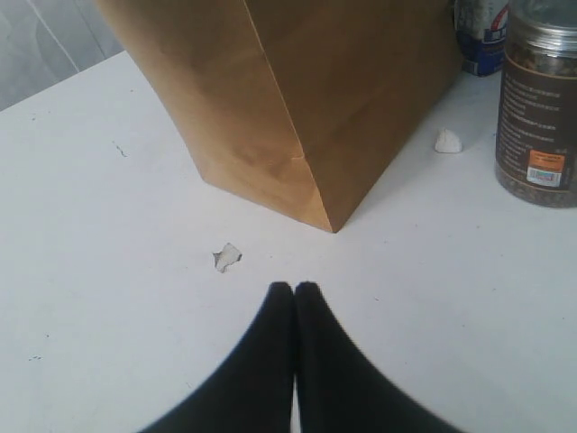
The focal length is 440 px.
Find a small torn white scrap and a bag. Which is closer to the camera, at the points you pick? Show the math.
Small torn white scrap: at (229, 256), depth ≈ 32.5 cm
Bag: at (293, 98), depth ≈ 23.9 cm
Depths: 23.9 < 32.5
Closer: bag
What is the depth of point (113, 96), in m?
0.576
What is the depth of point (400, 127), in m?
0.347
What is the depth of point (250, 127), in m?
0.271
